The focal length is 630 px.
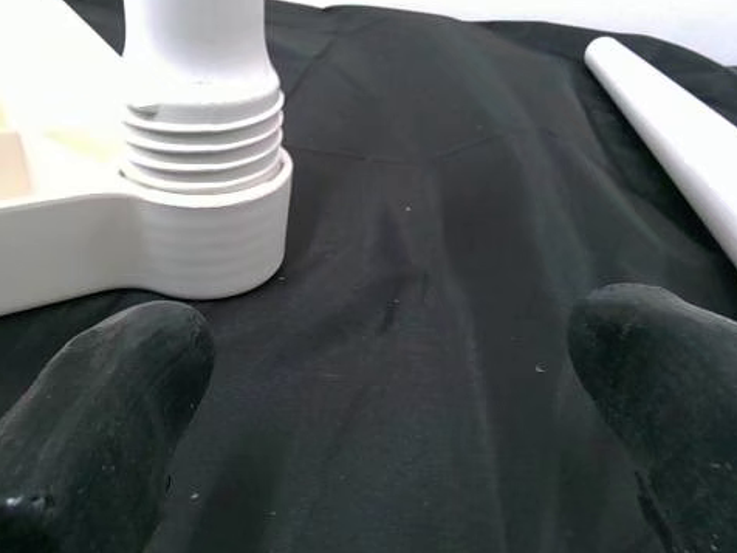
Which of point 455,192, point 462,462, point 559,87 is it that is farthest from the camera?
point 559,87

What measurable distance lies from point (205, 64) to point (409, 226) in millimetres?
123

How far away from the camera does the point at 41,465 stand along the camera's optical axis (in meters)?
0.060

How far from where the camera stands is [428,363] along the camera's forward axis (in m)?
0.202

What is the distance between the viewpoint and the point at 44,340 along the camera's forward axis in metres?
0.190

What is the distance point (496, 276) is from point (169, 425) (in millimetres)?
177

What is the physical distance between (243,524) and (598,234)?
7.67 inches

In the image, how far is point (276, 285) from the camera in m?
0.226

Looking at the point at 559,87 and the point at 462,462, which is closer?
the point at 462,462

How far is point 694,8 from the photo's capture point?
0.524 meters

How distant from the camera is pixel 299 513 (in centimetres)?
15.4

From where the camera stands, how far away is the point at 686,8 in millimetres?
526

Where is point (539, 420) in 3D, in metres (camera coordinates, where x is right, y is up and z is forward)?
(0.050, -0.042, 0.187)

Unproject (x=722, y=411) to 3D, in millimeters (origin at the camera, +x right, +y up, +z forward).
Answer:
(39, -15, 71)

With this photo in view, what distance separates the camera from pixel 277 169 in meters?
0.209

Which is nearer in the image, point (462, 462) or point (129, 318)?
point (129, 318)

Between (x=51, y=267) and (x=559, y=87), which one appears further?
(x=559, y=87)

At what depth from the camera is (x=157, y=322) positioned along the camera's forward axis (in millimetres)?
87

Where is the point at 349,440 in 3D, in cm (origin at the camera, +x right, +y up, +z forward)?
(-0.6, -4.5, 17.4)

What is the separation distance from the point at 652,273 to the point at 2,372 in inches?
9.26

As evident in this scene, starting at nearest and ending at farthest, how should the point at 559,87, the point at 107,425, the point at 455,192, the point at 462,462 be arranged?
the point at 107,425 < the point at 462,462 < the point at 455,192 < the point at 559,87

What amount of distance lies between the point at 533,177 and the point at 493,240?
0.196 feet

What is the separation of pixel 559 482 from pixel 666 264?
0.131 m
